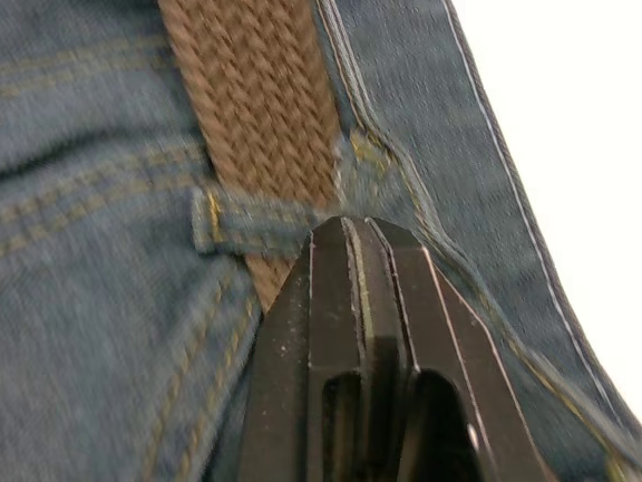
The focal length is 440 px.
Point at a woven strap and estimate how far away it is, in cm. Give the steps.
Position in the image: (235, 8)
Opposite edges: (187, 87), (321, 55)
Span in pixels = sqrt((321 - 187)**2 + (87 - 55)**2) = 138 px
Real span ~ 3.4 cm
Distance = focal length * real span / span in pixels = 440 * 3.4 / 138 = 10.8 cm
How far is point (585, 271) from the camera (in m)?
0.106
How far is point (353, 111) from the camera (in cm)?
10.9
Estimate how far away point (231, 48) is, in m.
0.101
